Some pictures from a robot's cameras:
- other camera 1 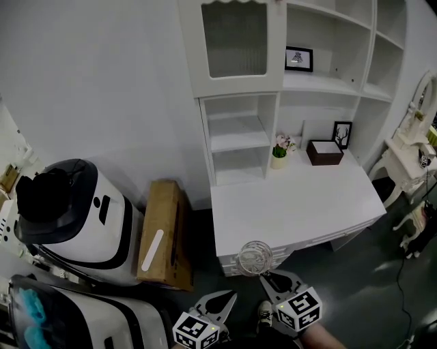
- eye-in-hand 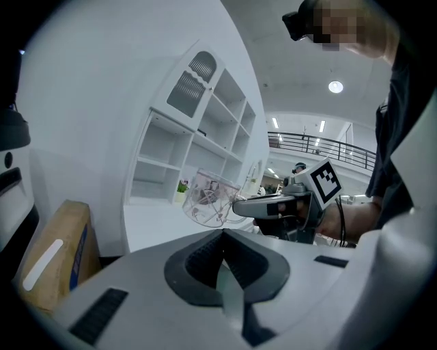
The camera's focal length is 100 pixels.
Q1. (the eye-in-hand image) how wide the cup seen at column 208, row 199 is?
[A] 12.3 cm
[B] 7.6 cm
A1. [B] 7.6 cm

